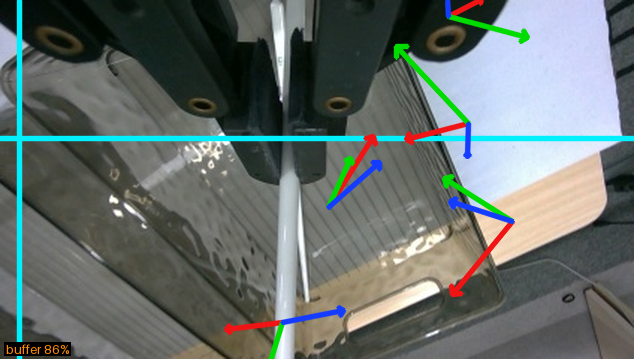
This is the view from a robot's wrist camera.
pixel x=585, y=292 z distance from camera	51.8 inches
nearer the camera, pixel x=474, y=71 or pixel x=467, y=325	pixel x=474, y=71
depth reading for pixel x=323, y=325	10.8 inches
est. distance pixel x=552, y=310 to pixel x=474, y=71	62.1 inches
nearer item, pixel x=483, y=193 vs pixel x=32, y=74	pixel x=32, y=74
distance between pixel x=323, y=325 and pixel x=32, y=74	9.9 inches
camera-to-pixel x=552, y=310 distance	53.6 inches
